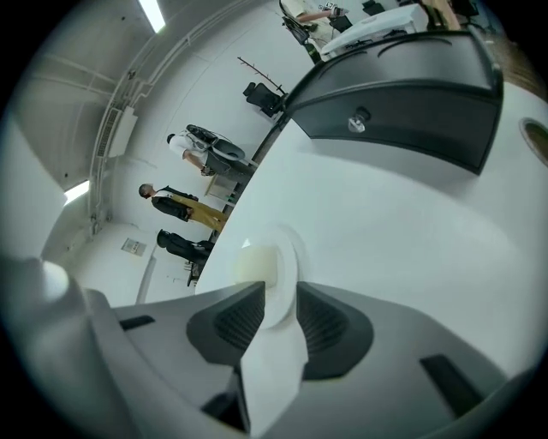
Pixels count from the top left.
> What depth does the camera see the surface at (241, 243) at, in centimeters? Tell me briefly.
26.4 cm.
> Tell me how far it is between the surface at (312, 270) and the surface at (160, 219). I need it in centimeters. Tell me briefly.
About 379.5 cm, straight-line.
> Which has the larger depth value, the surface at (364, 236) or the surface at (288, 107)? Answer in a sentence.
It would be the surface at (288, 107).
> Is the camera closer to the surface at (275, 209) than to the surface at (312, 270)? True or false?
false
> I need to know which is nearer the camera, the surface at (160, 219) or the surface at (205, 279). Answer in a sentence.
The surface at (205, 279) sits closer.
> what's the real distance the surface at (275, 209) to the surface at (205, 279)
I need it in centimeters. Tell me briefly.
Around 36.0 cm.
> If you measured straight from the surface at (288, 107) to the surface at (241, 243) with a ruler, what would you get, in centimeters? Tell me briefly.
roughly 25.7 cm
